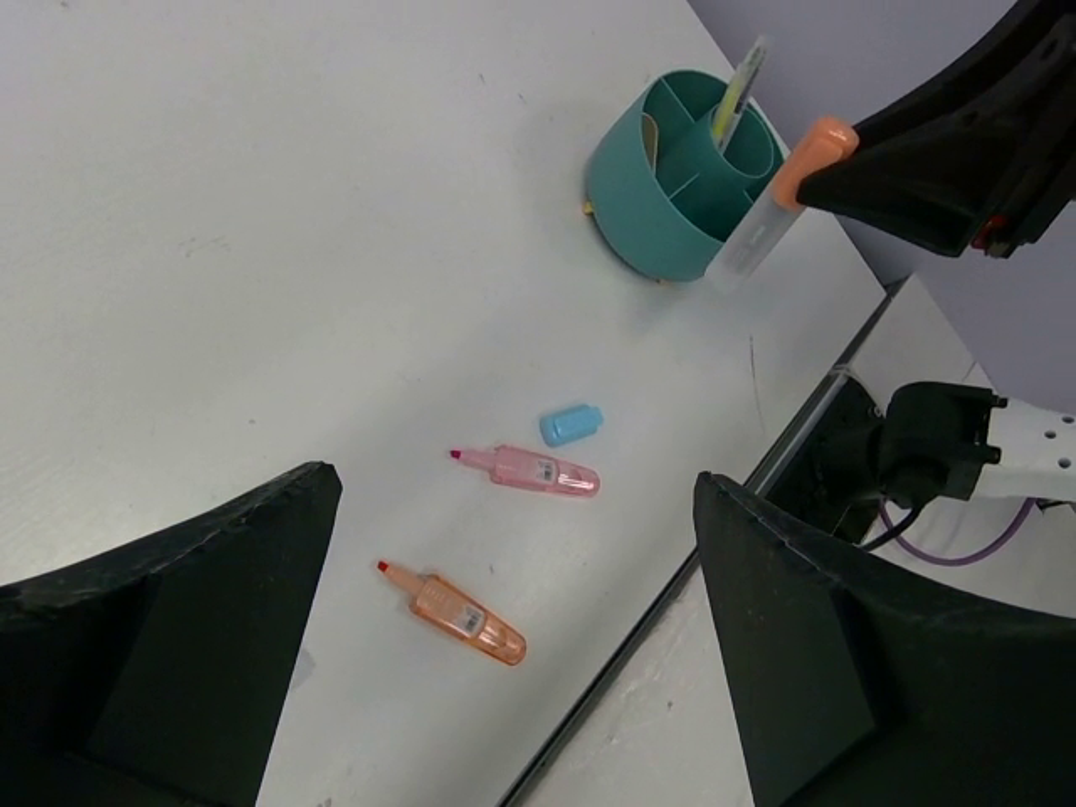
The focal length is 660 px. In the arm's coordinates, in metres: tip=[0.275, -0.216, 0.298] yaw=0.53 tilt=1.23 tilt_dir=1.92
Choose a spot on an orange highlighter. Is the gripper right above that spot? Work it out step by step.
Orange highlighter: pixel (439, 604)
Where the gripper would land: (311, 563)
Offset right in the picture ~ 0.079 m
Offset up in the picture ~ -0.022 m
Picture right, in the arm's axes = (cos(yaw), sin(yaw)) = (cos(0.53), sin(0.53)) = (0.863, 0.506)
Picture up, in the arm's axes = (-sin(yaw), cos(yaw)) = (-0.506, 0.863)
Move = offset right * picture right + offset up * picture up = 0.079 * (0.863, 0.506) + (-0.022) * (-0.506, 0.863) = (0.079, 0.021) m
Goal = tip + move = (0.275, -0.216) + (0.079, 0.021) = (0.354, -0.195) m
Length of the move = sqrt(0.079**2 + 0.021**2) = 0.082 m
Lined up (within 0.02 m)? 0.082 >= 0.02, so no
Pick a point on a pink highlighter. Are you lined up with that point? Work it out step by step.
Pink highlighter: pixel (513, 466)
Where the gripper would land: (311, 563)
Offset right in the picture ~ 0.126 m
Offset up in the picture ~ 0.070 m
Picture right, in the arm's axes = (cos(yaw), sin(yaw)) = (cos(0.53), sin(0.53)) = (0.863, 0.506)
Picture up, in the arm's axes = (-sin(yaw), cos(yaw)) = (-0.506, 0.863)
Move = offset right * picture right + offset up * picture up = 0.126 * (0.863, 0.506) + 0.070 * (-0.506, 0.863) = (0.073, 0.124) m
Goal = tip + move = (0.275, -0.216) + (0.073, 0.124) = (0.348, -0.092) m
Length of the move = sqrt(0.073**2 + 0.124**2) = 0.144 m
Lined up (within 0.02 m)? 0.144 >= 0.02, so no
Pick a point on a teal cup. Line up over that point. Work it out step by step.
Teal cup: pixel (666, 214)
Where the gripper would land: (311, 563)
Offset right in the picture ~ 0.204 m
Offset up in the picture ~ 0.245 m
Picture right, in the arm's axes = (cos(yaw), sin(yaw)) = (cos(0.53), sin(0.53)) = (0.863, 0.506)
Picture up, in the arm's axes = (-sin(yaw), cos(yaw)) = (-0.506, 0.863)
Move = offset right * picture right + offset up * picture up = 0.204 * (0.863, 0.506) + 0.245 * (-0.506, 0.863) = (0.052, 0.315) m
Goal = tip + move = (0.275, -0.216) + (0.052, 0.315) = (0.327, 0.099) m
Length of the move = sqrt(0.052**2 + 0.315**2) = 0.319 m
Lined up before the move (within 0.02 m)? 0.319 >= 0.02, so no
